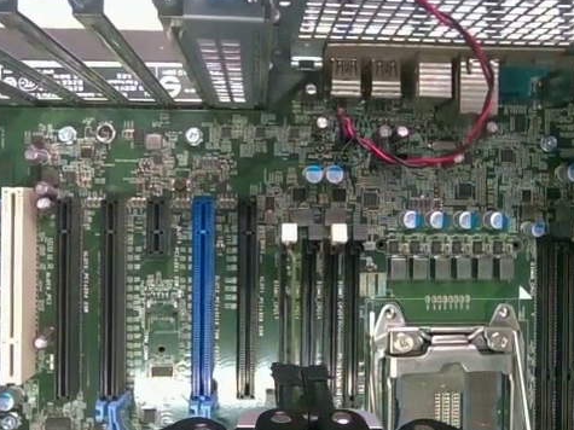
1. Work out how far pixel (382, 29) is from the camera's viewpoint. (Unit: cm) Tell me briefly.
17.7 cm.
2. am i right that pixel (244, 77) is further from camera than pixel (53, 227)
No.
3. What is the distance between the camera and pixel (381, 416) in cm? Tell me briefly.
Close to 22.8 cm.
4. How far away does pixel (394, 282) sit from the point where this was shot in cm? Tell me briefly.
It's 23.0 cm away.
5. Pixel (154, 302) — depth in cm? Tell me briefly.
Maybe 22.3 cm.
6. distance from camera to pixel (378, 182) in cm? Tell me briefly.
Maybe 22.9 cm.
